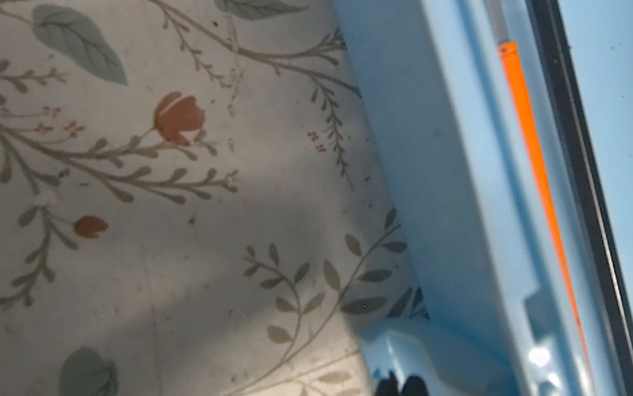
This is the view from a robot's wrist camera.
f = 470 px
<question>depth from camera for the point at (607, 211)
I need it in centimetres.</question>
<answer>12.4 cm.</answer>
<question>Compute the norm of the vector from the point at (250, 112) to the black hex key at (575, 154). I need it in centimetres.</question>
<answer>9.0 cm.</answer>
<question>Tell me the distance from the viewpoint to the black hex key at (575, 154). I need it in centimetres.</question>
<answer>12.0 cm.</answer>
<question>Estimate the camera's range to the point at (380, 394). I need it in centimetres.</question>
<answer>9.2 cm.</answer>
